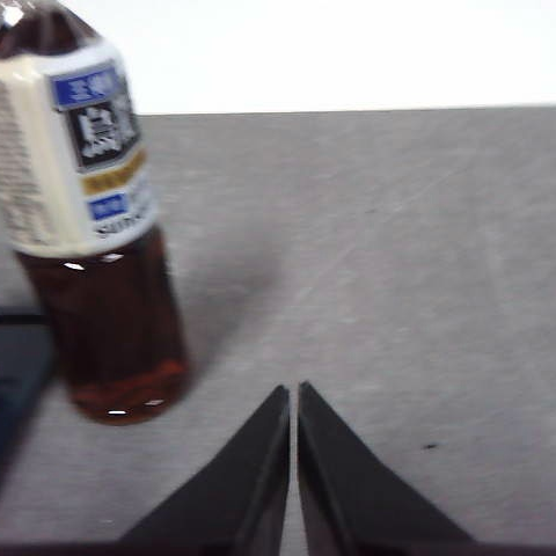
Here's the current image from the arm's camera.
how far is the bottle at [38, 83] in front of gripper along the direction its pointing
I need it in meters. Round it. 0.08m
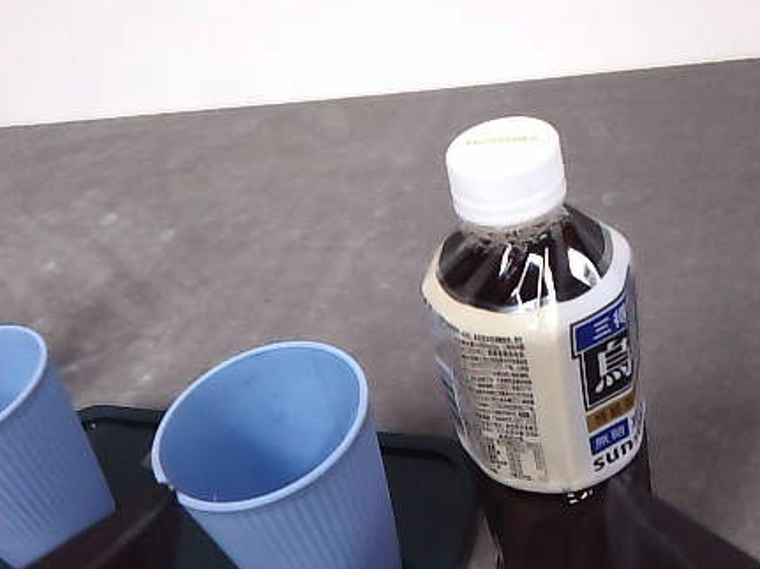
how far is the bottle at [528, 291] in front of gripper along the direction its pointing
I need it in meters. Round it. 0.09m
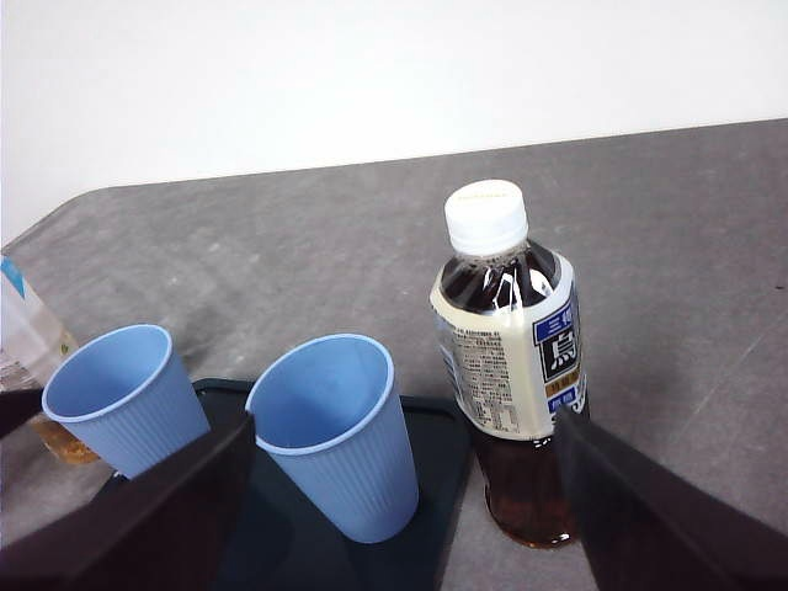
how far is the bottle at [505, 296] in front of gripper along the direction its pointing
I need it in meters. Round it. 0.09m
